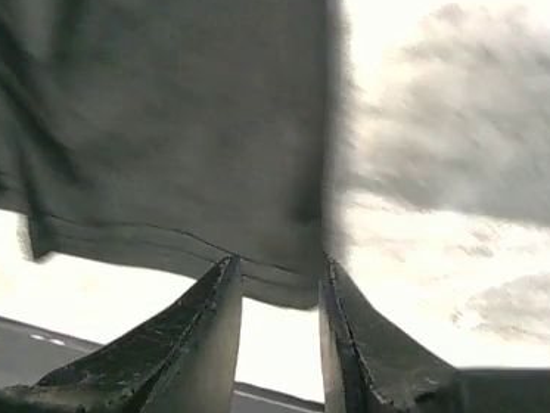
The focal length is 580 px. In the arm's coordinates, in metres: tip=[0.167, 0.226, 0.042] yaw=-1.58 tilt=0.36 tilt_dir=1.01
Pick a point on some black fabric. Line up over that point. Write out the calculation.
Black fabric: at (78, 40)
Spot straight below the gripper: (316, 193)
Offset right in the image ≈ -0.069 m
Offset up in the image ≈ 0.040 m
Image right, in the arm's axes = (cos(yaw), sin(yaw)) = (cos(-1.58), sin(-1.58)) = (-0.009, -1.000)
Image up, in the arm's axes = (-sin(yaw), cos(yaw)) = (1.000, -0.009)
Move = offset right × image right + offset up × image up = -0.069 × (-0.009, -1.000) + 0.040 × (1.000, -0.009) = (0.041, 0.069) m
Goal = tip + move = (0.167, 0.226) + (0.041, 0.069) = (0.208, 0.295) m
Length of the move = √(0.041² + 0.069²) = 0.080 m
Lined up to begin with (within 0.02 m)? 0.080 ≥ 0.02, so no
